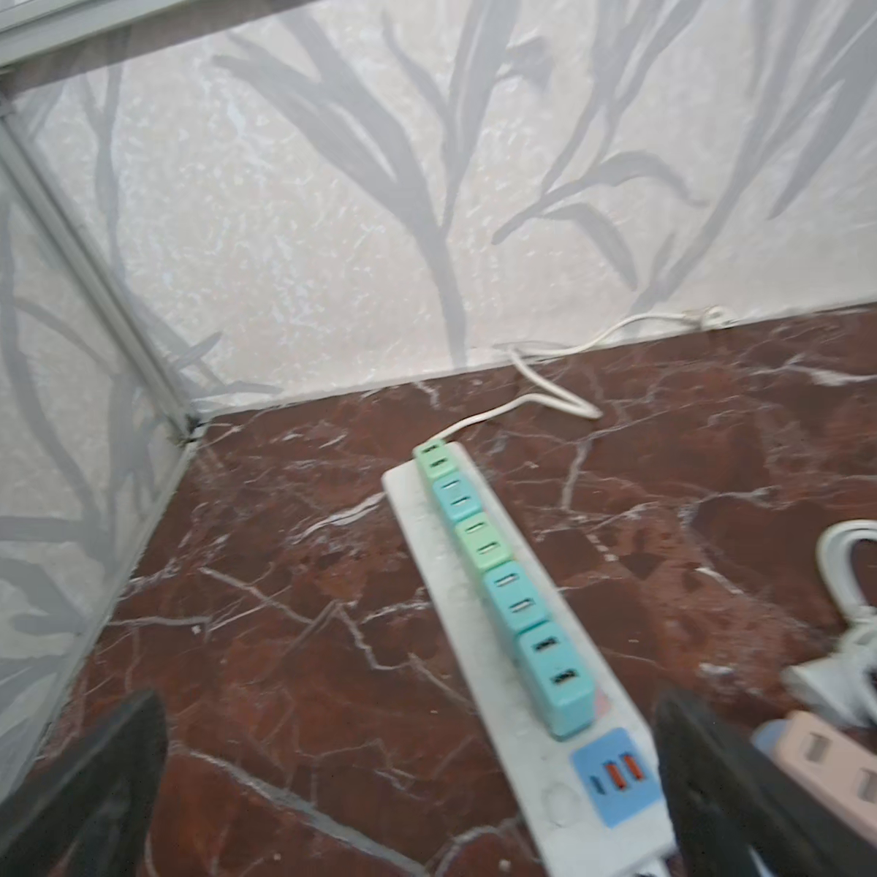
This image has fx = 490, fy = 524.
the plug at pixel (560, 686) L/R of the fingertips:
right
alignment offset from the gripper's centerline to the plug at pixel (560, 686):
right by 7.8 cm; down by 13.0 cm
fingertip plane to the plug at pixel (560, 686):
10.7 cm
